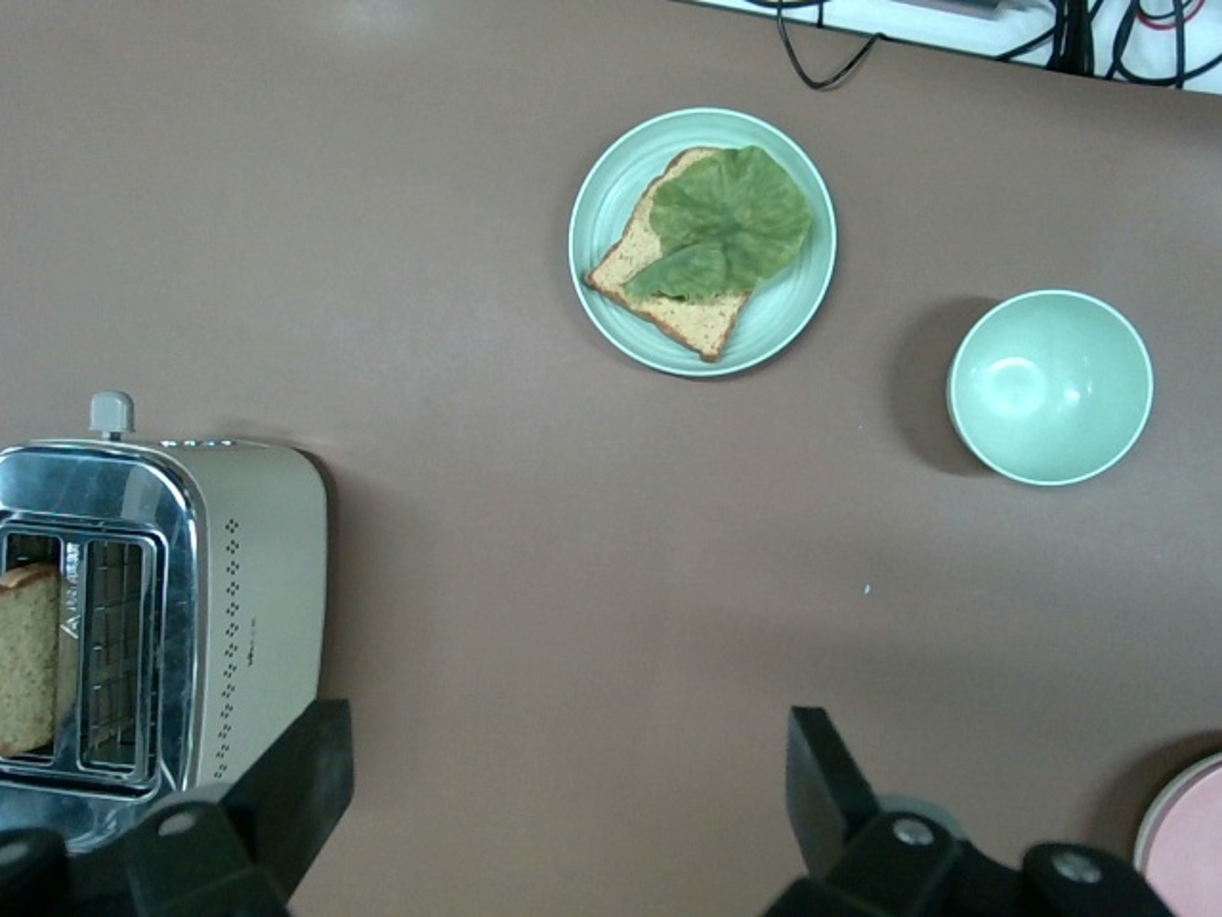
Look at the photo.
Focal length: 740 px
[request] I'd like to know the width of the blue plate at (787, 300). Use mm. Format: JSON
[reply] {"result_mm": 199}
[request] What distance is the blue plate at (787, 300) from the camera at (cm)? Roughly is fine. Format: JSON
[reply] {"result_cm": 56}
